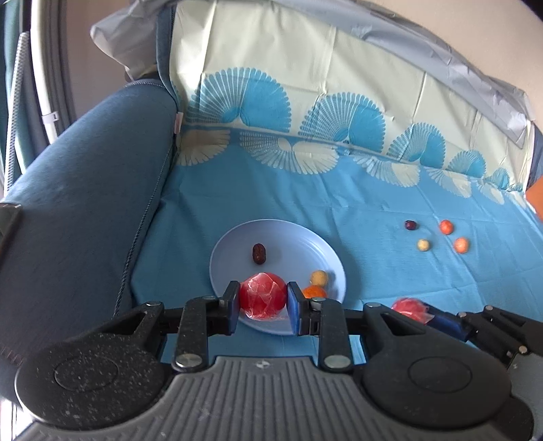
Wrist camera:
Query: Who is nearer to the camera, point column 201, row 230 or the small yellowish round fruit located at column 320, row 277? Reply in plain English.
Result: Of point column 201, row 230 and the small yellowish round fruit located at column 320, row 277, the lower depth value goes to the small yellowish round fruit located at column 320, row 277.
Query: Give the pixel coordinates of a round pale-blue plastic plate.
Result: column 234, row 244
